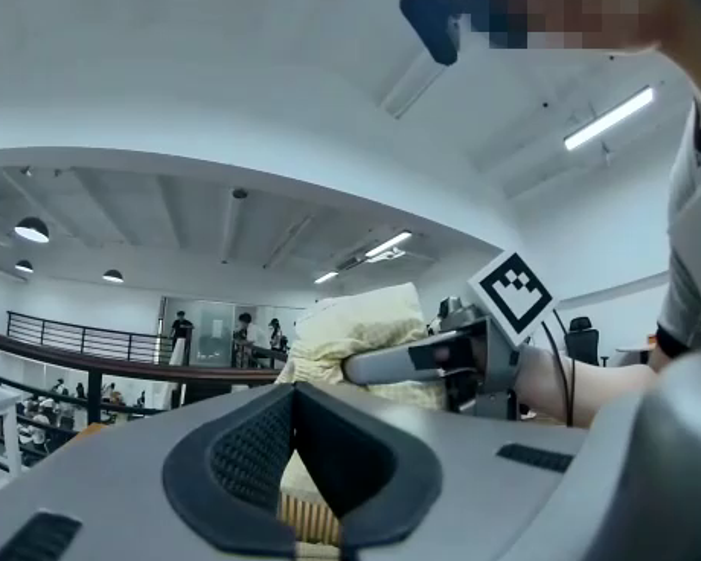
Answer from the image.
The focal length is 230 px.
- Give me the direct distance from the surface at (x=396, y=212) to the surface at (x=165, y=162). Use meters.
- 1.689m
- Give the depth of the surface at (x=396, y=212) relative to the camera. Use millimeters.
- 1843mm
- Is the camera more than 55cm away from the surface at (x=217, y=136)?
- yes
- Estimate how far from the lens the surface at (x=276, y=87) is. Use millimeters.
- 1489mm
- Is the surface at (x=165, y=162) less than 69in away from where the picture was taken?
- yes
